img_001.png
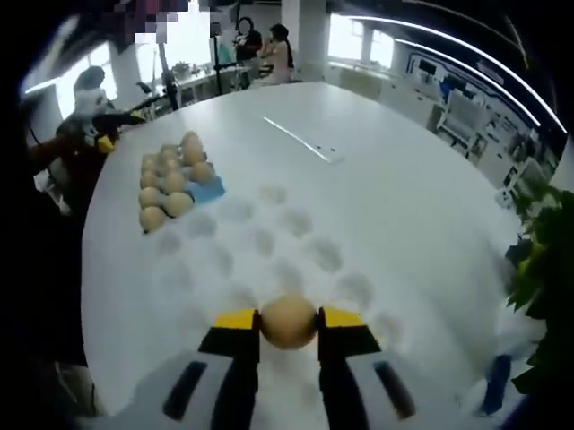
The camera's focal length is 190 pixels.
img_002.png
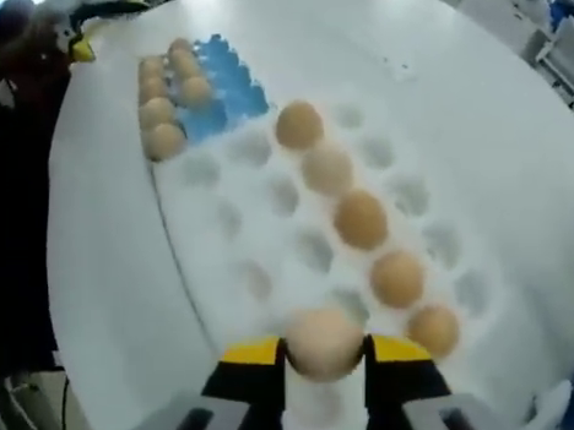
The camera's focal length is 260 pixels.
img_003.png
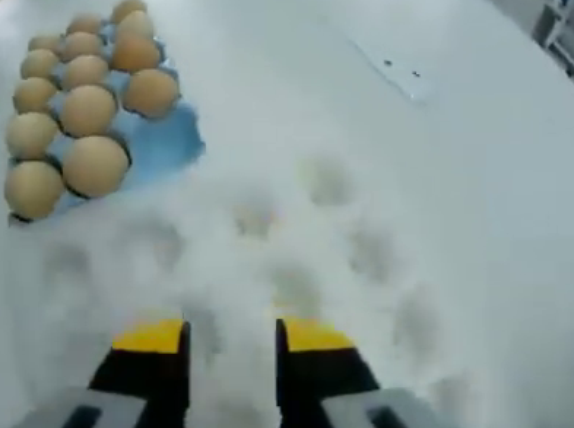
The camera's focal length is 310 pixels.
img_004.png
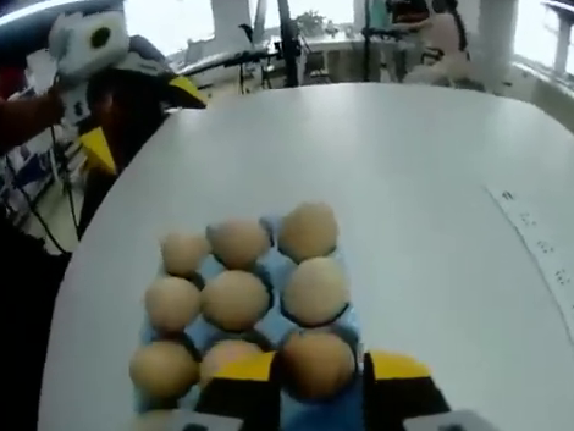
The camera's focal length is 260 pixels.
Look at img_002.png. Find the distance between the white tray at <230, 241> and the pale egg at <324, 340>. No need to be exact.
12 cm
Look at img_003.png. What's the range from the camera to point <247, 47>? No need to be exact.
28 cm
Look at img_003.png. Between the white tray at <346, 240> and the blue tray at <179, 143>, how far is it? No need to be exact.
12 cm
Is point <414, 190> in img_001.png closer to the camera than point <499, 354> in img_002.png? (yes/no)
No
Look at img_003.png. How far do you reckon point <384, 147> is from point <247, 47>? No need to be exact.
17 cm
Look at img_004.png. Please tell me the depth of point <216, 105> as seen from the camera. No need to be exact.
61 cm
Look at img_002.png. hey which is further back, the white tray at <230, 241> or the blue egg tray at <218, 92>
The blue egg tray
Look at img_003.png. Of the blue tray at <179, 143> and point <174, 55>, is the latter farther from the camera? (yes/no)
Yes
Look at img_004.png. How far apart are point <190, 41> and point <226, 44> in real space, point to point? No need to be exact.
65 cm
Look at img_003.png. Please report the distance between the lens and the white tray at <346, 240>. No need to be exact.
17 cm
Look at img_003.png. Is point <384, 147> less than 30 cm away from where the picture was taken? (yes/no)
Yes
